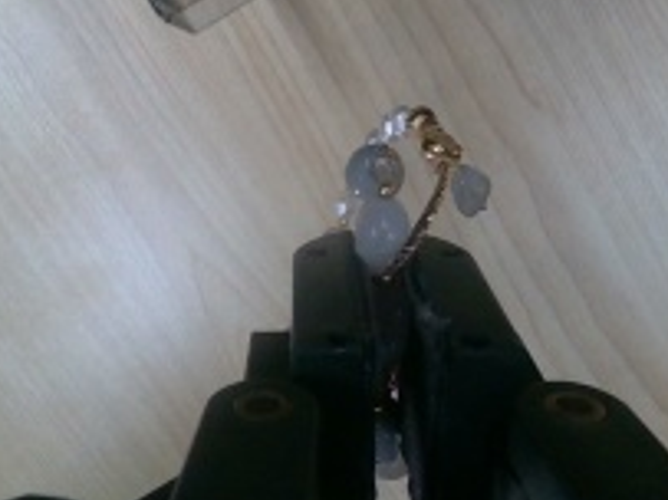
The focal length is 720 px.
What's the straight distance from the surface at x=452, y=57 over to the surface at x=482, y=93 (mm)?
16 millimeters
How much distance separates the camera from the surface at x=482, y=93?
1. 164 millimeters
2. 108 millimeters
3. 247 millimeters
3.
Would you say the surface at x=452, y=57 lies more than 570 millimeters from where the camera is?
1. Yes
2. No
2.
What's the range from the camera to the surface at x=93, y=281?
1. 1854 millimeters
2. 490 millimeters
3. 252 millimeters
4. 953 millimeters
3.
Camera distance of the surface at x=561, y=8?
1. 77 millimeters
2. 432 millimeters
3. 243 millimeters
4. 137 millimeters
3.
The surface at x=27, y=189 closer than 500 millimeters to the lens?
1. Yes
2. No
1.
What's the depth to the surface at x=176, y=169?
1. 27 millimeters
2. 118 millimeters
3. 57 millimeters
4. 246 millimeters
4.
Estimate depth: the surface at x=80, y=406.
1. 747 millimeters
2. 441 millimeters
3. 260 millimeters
3.
